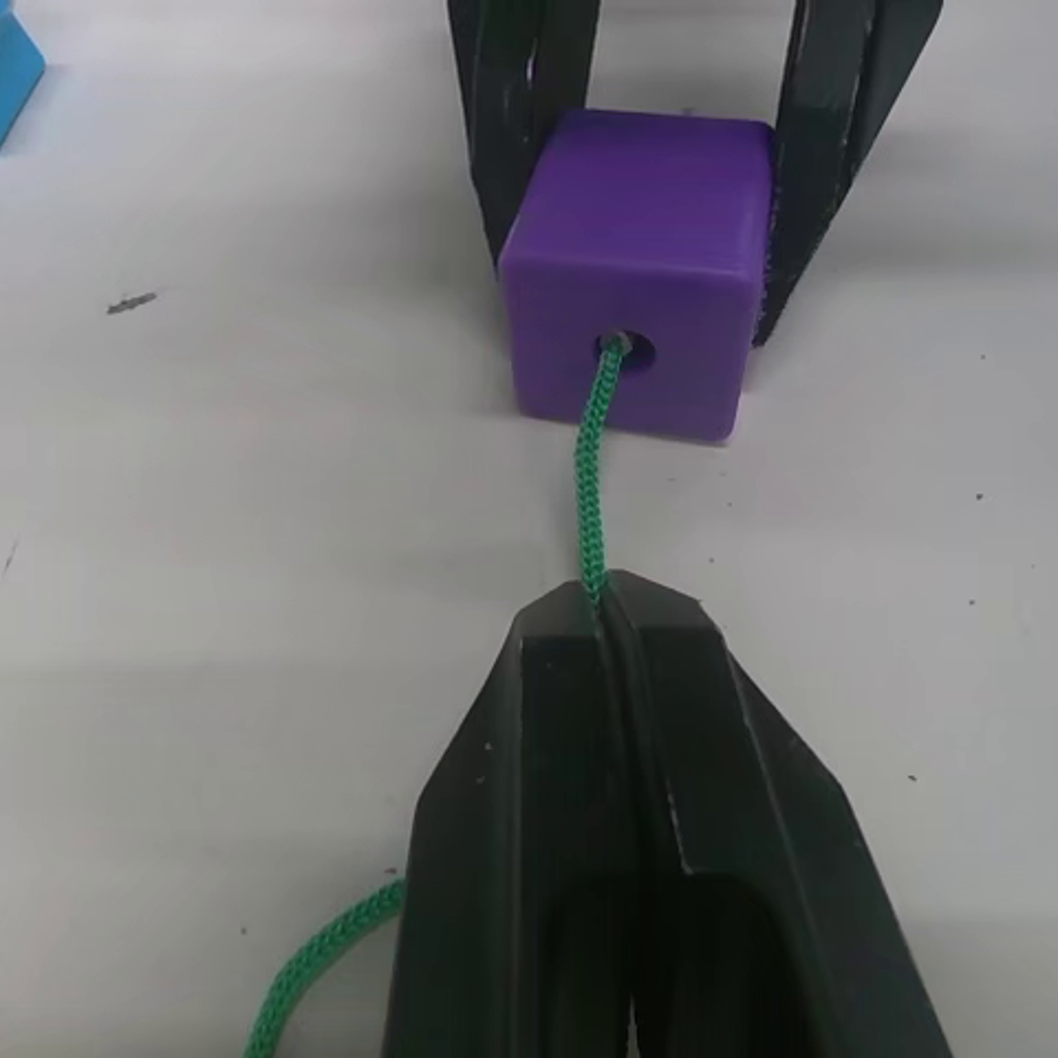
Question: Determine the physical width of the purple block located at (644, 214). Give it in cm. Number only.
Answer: 2.8

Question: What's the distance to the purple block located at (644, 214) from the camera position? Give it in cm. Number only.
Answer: 9.7

